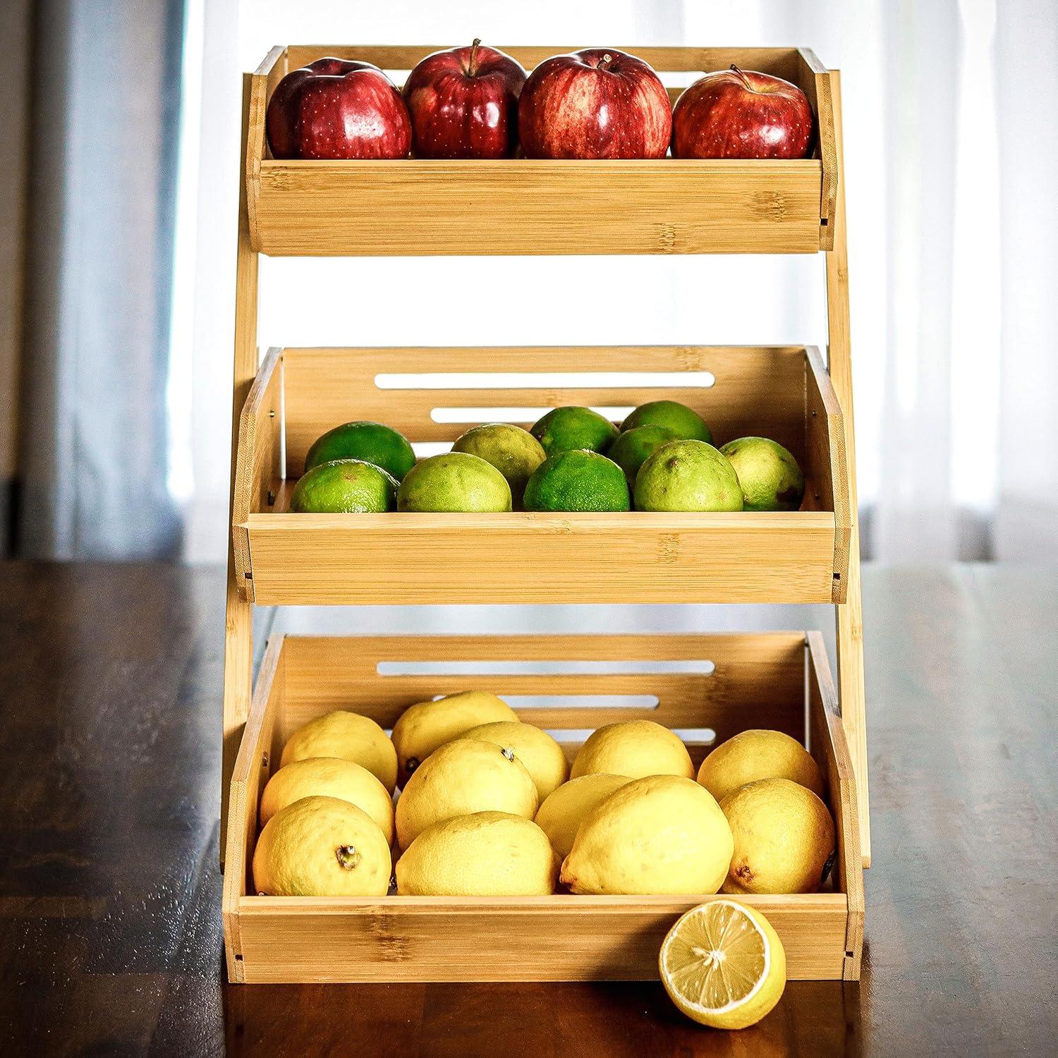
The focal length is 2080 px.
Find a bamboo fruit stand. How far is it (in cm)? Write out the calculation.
Pixel: (539, 541)
Edge pixels: (501, 979), (558, 52)
Size in pixels = sqrt((558 - 501)^2 + (979 - 52)^2) = 929 px
Physical size: about 46.4 cm
Distance from the camera = focal length * physical size / size in pixels = 2080 * 46.4 / 929 = 103.9 cm
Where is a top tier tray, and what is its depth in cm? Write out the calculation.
Pixel: (546, 188)
Edge pixels: (245, 188), (834, 175)
Size in pixels = sqrt((834 - 245)^2 + (188 - 175)^2) = 589 px
Physical size: about 29.4 cm
Distance from the camera = focal length * physical size / size in pixels = 2080 * 29.4 / 589 = 103.8 cm
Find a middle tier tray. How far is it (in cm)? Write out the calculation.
Pixel: (537, 537)
Edge pixels: (237, 482), (846, 477)
Size in pixels = sqrt((846 - 237)^2 + (482 - 477)^2) = 609 px
Physical size: about 30.1 cm
Distance from the camera = focal length * physical size / size in pixels = 2080 * 30.1 / 609 = 102.8 cm
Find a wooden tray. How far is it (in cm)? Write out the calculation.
Pixel: (556, 918)
Edge pixels: (228, 844), (848, 759)
Size in pixels = sqrt((848 - 228)^2 + (844 - 759)^2) = 626 px
Physical size: about 30.5 cm
Distance from the camera = focal length * physical size / size in pixels = 2080 * 30.5 / 626 = 101.3 cm
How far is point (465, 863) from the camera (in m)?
0.974
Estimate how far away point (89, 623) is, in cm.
147.1
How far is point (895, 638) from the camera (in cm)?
144.6
